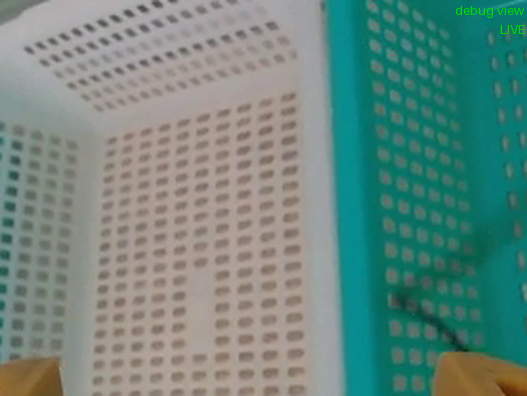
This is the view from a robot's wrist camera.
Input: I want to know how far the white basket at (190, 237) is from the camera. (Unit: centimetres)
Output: 47.6 cm.
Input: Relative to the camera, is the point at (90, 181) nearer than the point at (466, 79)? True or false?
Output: False.
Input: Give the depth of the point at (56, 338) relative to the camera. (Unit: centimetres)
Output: 49.2 cm.
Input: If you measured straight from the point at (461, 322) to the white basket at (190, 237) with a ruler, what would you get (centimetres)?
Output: 18.5 cm.
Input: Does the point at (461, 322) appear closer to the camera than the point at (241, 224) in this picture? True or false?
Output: True.
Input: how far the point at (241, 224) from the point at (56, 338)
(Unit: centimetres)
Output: 14.5 cm.
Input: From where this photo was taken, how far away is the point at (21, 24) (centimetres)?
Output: 45.8 cm.
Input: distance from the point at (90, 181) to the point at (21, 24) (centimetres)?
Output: 12.2 cm.
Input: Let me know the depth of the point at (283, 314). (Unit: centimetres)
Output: 43.1 cm.
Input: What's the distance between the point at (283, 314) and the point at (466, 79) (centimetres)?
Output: 16.4 cm.
